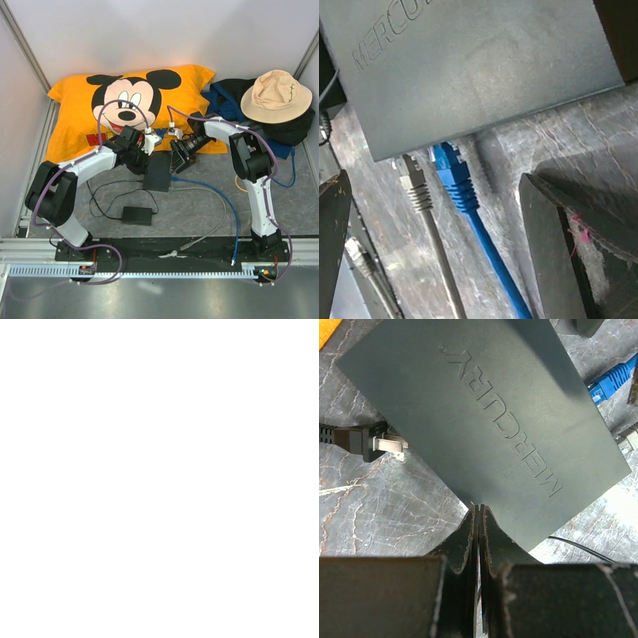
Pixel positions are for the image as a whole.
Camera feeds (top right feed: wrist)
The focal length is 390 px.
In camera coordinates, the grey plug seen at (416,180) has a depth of 0.204 meters.
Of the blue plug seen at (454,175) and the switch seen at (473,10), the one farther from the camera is the blue plug.
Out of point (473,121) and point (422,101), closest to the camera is point (473,121).
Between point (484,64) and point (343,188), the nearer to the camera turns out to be point (484,64).
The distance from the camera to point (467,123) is 0.129 meters.
